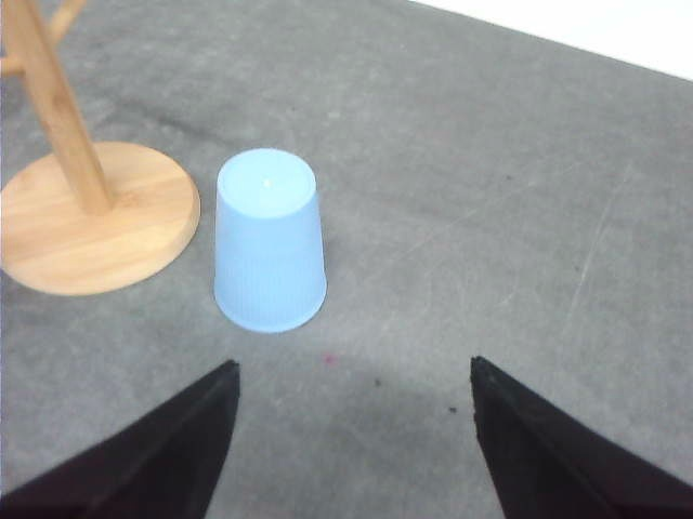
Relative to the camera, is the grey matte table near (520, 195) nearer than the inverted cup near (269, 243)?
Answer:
no
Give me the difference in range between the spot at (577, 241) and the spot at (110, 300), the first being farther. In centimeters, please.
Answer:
The camera's distance to the spot at (577, 241) is greater than its distance to the spot at (110, 300) by 8.8cm.
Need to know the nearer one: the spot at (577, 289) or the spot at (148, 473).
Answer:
Comparing how far the spot at (577, 289) and the spot at (148, 473) are from the camera, the nearer is the spot at (148, 473).
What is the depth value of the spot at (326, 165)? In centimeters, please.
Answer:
Seen from the camera, the spot at (326, 165) lies at a depth of 45.8cm.
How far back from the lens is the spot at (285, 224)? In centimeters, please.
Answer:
Along the camera's viewing axis, the spot at (285, 224) is 28.3cm out.
